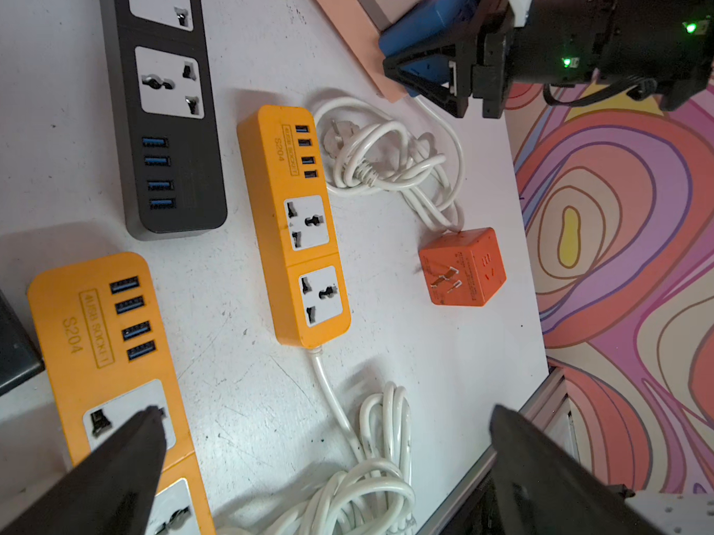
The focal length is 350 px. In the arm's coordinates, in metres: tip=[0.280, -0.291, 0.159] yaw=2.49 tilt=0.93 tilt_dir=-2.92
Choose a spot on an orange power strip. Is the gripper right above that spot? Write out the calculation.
Orange power strip: at (112, 358)
Where the gripper would land: (178, 372)
Offset right in the image ≈ -0.031 m
Offset up in the image ≈ 0.009 m
Image right, in the arm's axes = (cos(yaw), sin(yaw)) = (cos(2.49), sin(2.49)) = (-0.795, 0.606)
Image up, in the arm's axes = (-sin(yaw), cos(yaw)) = (-0.606, -0.795)
Move = offset right * image right + offset up * image up = -0.031 * (-0.795, 0.606) + 0.009 * (-0.606, -0.795) = (0.019, -0.026) m
Target = tip + move = (0.280, -0.291) + (0.019, -0.026) = (0.299, -0.317) m
Distance to move = sqrt(0.019^2 + (-0.026)^2) = 0.032 m
Lined up (within 0.02 m)? 0.032 >= 0.02, so no
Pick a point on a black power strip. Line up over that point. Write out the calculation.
Black power strip: at (162, 86)
Where the gripper would land: (178, 372)
Offset right in the image ≈ -0.020 m
Offset up in the image ≈ 0.143 m
Image right, in the arm's axes = (cos(yaw), sin(yaw)) = (cos(2.49), sin(2.49)) = (-0.795, 0.606)
Image up, in the arm's axes = (-sin(yaw), cos(yaw)) = (-0.606, -0.795)
Move = offset right * image right + offset up * image up = -0.020 * (-0.795, 0.606) + 0.143 * (-0.606, -0.795) = (-0.071, -0.126) m
Target = tip + move = (0.280, -0.291) + (-0.071, -0.126) = (0.209, -0.417) m
Distance to move = sqrt((-0.071)^2 + (-0.126)^2) = 0.145 m
Lined up to begin with (within 0.02 m)? 0.145 >= 0.02, so no
